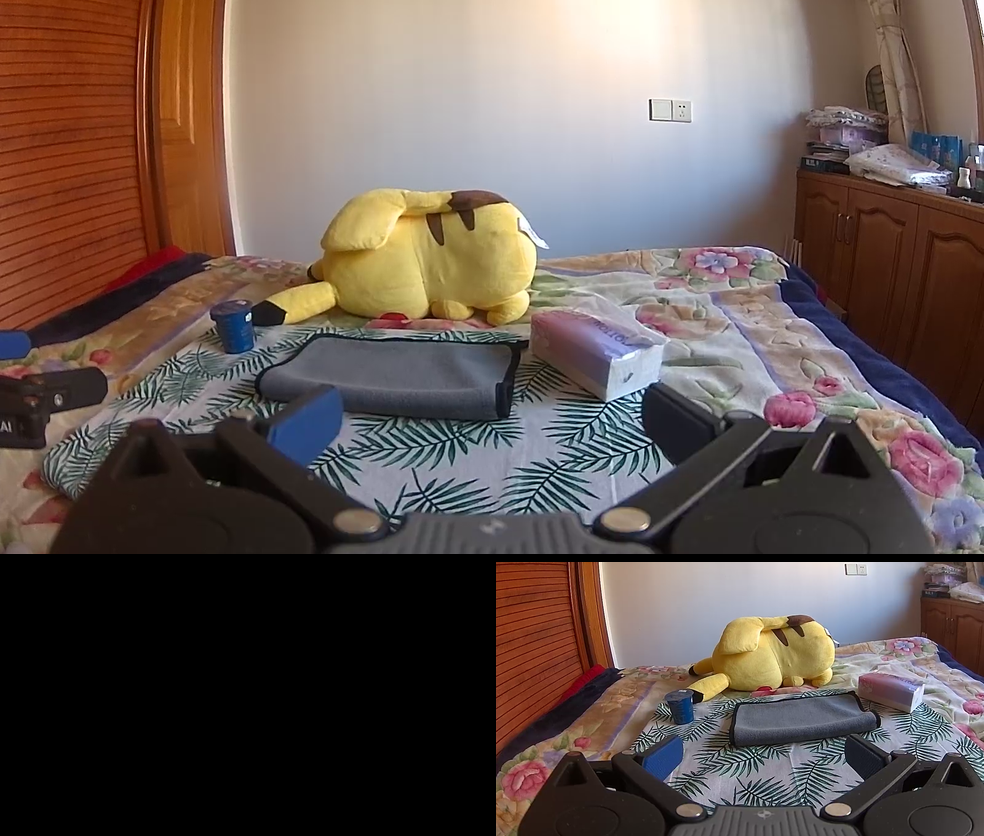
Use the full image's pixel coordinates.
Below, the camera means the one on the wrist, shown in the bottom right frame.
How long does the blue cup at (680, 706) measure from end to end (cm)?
7.7 centimeters
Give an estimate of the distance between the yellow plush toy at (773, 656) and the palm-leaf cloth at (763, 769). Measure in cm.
40.4 centimeters
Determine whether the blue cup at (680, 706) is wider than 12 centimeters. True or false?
false
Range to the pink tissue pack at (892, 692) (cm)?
50.9 centimeters
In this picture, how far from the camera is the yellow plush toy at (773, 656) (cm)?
72.2 centimeters
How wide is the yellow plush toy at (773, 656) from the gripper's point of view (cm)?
21.3 centimeters
